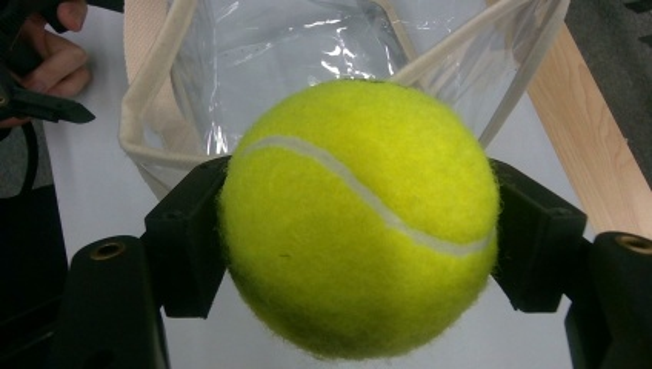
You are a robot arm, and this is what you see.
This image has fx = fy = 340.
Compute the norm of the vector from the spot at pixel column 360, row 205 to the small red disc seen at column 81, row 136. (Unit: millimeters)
no small red disc in this image
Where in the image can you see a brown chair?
not in the image
Where in the image can you see the ball?
column 362, row 219
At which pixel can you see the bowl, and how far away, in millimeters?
bowl not visible
How far away does the spot at pixel column 635, row 146 sit from the point where this was shot (millimeters)?
1007 millimetres
